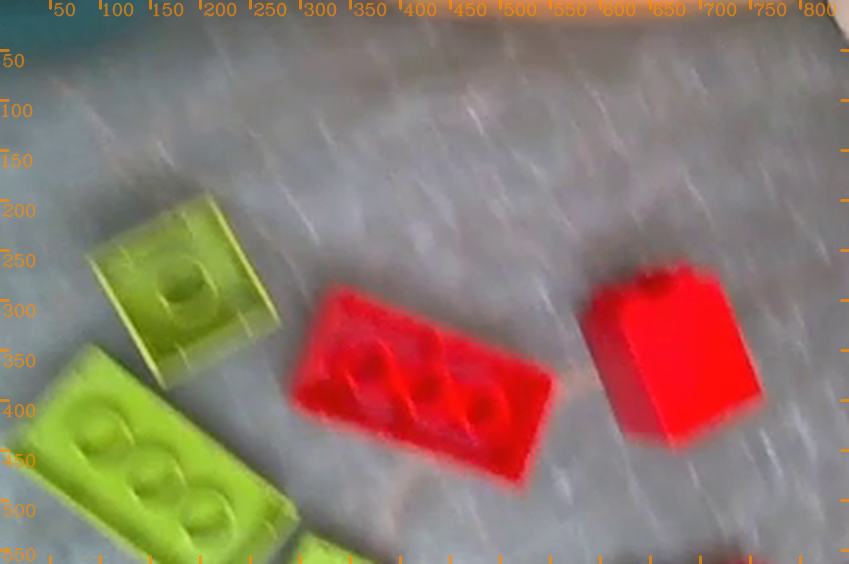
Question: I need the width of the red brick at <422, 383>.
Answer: ~3.1 cm.

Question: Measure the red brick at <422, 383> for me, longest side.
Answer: ~6.5 cm.

